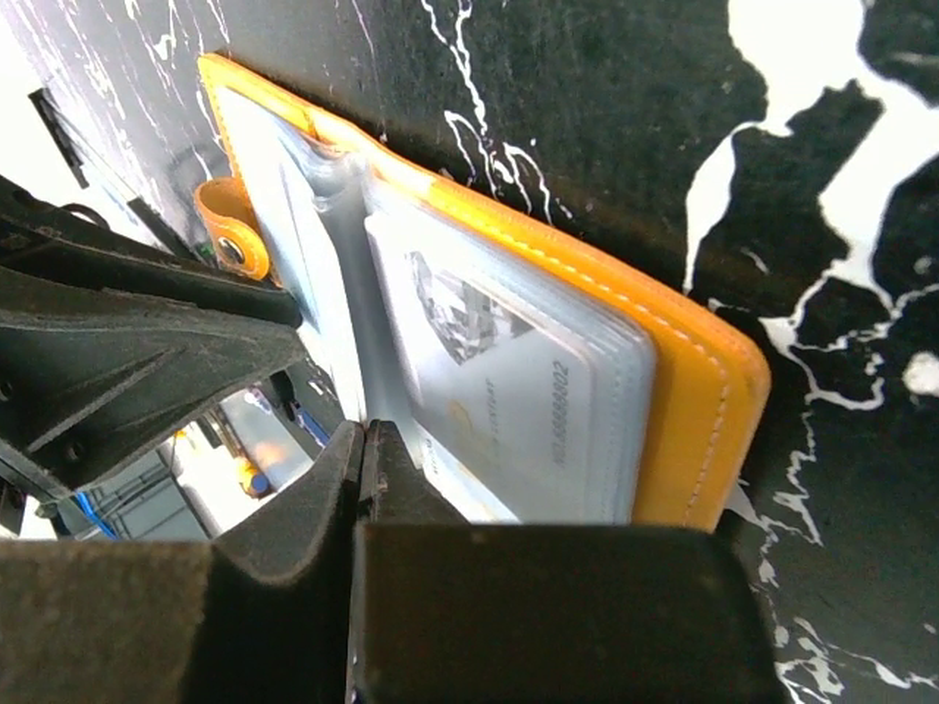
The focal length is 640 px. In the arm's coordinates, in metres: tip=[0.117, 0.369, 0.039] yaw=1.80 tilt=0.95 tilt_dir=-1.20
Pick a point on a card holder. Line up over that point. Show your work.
Card holder: at (710, 373)
Going straight down, the gripper lands at: (410, 404)
Gap right in the picture ~ 0.049 m
Gap up in the picture ~ 0.073 m
Picture right, in the arm's axes = (cos(yaw), sin(yaw)) = (cos(1.80), sin(1.80)) = (-0.227, 0.974)
Picture up, in the arm's axes = (-sin(yaw), cos(yaw)) = (-0.974, -0.227)
Move = gap right * picture right + gap up * picture up = 0.049 * (-0.227, 0.974) + 0.073 * (-0.974, -0.227) = (-0.082, 0.031) m
Goal = tip + move = (0.117, 0.369) + (-0.082, 0.031) = (0.035, 0.400) m
Length of the move = sqrt((-0.082)**2 + 0.031**2) = 0.088 m
Lined up before moving (within 0.02 m)? 0.088 >= 0.02, so no
